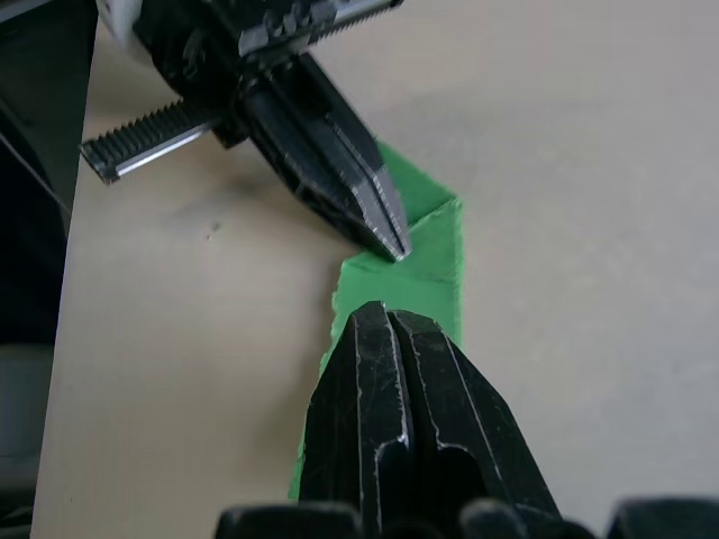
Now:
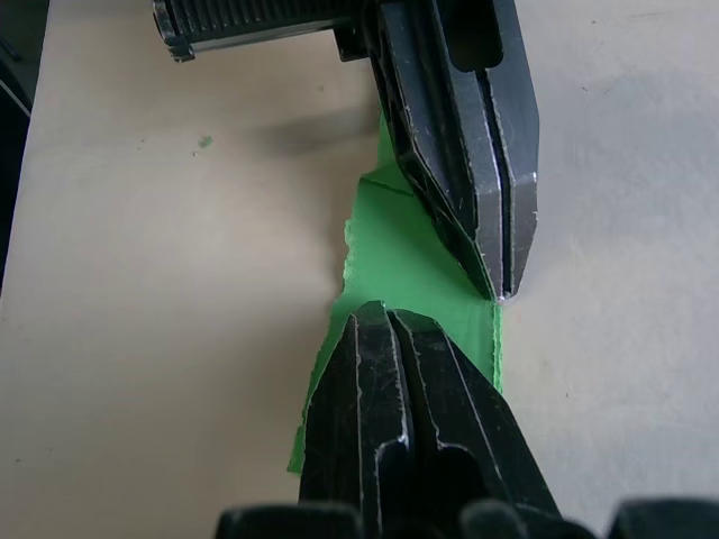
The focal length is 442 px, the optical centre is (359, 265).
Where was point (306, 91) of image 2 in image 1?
hidden
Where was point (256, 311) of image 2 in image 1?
[260, 370]
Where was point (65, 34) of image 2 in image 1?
hidden
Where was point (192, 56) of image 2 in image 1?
moved
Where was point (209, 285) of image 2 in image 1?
[220, 349]
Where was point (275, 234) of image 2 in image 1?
[275, 304]
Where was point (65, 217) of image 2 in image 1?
[100, 292]
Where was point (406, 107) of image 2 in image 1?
moved
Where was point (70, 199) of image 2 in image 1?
[104, 277]
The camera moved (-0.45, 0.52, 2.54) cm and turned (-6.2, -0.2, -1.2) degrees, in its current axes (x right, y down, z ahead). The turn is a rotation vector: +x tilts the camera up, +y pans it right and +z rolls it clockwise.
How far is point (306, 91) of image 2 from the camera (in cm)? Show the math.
Same point in image 1: hidden, so can't triangulate
Depth by eye ~ 13.8 cm
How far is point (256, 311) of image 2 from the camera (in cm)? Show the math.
Same point in image 1: (260, 370)
Lens distortion: small
With the camera's turn undone = (260, 370) rotated by (6.2, 0.2, 1.2) degrees = (262, 318)
Shift in y = 318 - 311 = 7 px, too small to triangulate
Depth by eye ~ 11.0 cm
